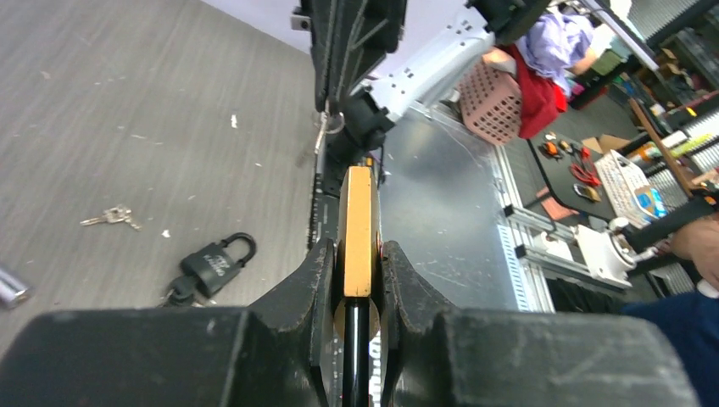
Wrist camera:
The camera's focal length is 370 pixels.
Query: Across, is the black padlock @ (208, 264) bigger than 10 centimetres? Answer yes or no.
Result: no
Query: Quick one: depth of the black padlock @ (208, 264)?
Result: about 44.4 centimetres
